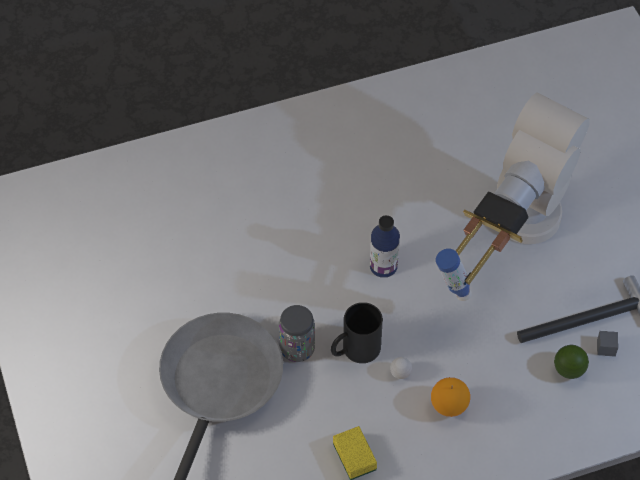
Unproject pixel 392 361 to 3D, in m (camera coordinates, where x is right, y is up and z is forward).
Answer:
(0.141, -0.236, 3.147)

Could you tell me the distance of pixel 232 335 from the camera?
320.9 centimetres

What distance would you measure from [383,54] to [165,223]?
48.79 inches

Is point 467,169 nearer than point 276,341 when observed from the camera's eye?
No

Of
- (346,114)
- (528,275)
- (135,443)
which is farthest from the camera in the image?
(346,114)

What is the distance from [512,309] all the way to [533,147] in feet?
1.127

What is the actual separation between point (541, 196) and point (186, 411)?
0.815 m

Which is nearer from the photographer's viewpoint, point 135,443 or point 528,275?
point 135,443

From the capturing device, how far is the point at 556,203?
3.266 meters

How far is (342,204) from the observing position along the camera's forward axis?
3387 millimetres

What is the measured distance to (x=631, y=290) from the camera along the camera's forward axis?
10.647 feet

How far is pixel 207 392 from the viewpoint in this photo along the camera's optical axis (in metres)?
3.140

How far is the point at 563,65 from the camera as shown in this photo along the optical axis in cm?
359.2

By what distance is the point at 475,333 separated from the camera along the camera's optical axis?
3.217 meters

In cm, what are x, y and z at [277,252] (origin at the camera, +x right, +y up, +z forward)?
(-8.7, -2.6, 332.2)

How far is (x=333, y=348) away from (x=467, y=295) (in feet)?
0.912

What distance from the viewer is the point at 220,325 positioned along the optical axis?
126.02 inches
